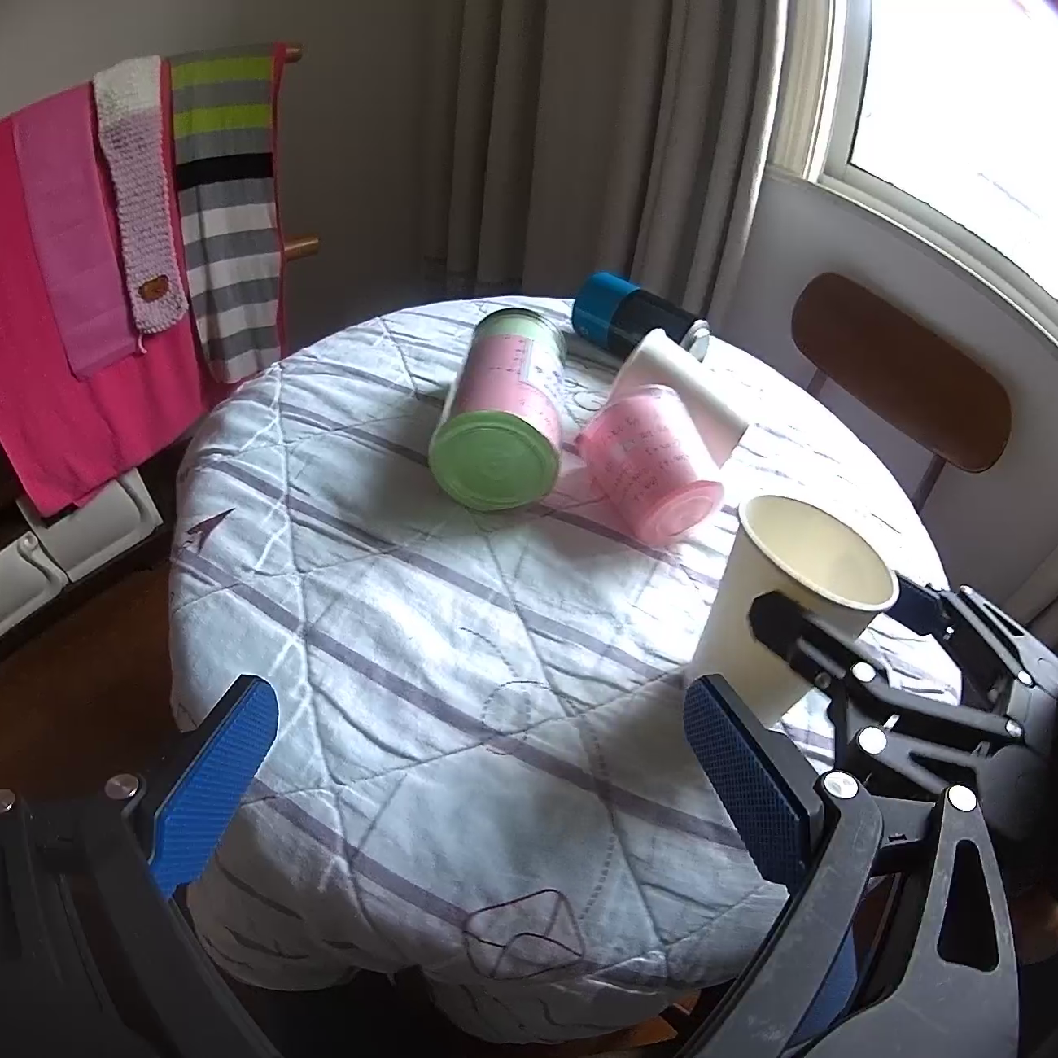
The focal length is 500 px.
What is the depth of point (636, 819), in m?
0.167
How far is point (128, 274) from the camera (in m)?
0.651
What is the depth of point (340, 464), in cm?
29.2
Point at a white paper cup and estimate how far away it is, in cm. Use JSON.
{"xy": [657, 361], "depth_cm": 28.7}
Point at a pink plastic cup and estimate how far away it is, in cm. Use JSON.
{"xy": [644, 449], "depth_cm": 24.8}
